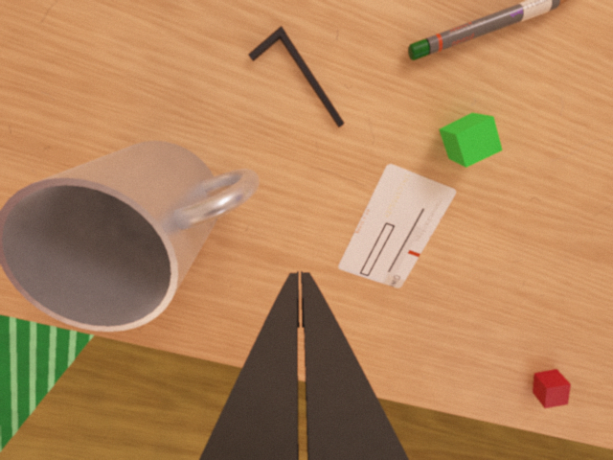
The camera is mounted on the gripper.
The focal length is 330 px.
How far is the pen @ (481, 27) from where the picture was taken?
18.2 centimetres
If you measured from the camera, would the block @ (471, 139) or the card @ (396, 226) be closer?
the block
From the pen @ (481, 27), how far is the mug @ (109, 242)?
25.1 centimetres
